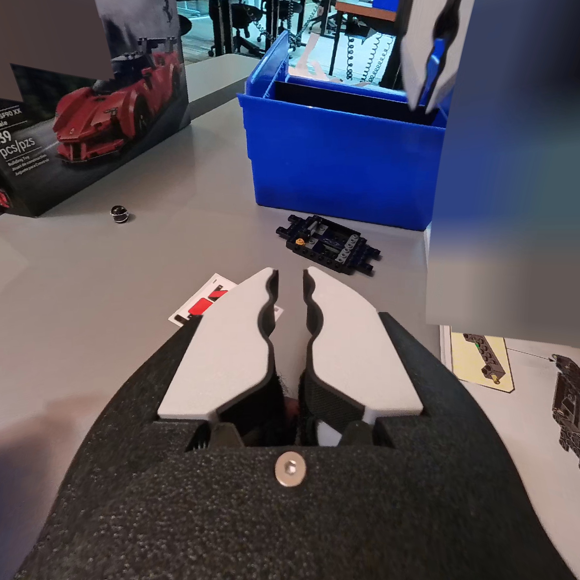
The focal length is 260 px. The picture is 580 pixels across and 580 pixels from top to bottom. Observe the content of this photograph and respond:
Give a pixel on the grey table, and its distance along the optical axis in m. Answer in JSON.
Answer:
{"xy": [149, 279], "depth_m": 0.206}

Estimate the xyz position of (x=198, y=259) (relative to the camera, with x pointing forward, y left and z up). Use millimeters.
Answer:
(225, 78, 26)

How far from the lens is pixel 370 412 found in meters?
0.063

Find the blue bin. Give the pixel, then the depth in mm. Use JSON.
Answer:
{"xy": [344, 155], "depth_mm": 222}

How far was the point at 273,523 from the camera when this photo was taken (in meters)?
0.043

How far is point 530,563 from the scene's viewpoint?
41mm

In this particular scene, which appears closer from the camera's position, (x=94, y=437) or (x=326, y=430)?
(x=94, y=437)

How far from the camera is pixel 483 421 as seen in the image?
61 millimetres

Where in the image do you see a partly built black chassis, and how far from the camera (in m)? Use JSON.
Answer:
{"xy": [328, 244], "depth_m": 0.245}

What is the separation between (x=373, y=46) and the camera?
2183 mm

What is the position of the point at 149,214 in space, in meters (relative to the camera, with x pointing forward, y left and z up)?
(0.255, 0.137, 0.074)

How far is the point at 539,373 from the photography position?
18.2cm

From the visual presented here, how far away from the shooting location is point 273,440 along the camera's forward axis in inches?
5.73

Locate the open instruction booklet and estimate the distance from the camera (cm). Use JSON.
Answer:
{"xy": [478, 360], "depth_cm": 18.4}

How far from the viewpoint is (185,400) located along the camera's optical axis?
0.220 feet

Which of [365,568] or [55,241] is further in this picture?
[55,241]

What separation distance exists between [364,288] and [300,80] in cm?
37.9

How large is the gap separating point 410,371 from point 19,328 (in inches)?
9.10

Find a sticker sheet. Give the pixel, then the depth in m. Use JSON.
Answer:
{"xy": [202, 300], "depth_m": 0.199}

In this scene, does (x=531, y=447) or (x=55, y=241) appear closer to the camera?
(x=531, y=447)

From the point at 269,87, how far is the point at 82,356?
310 millimetres

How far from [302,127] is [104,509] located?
0.237m
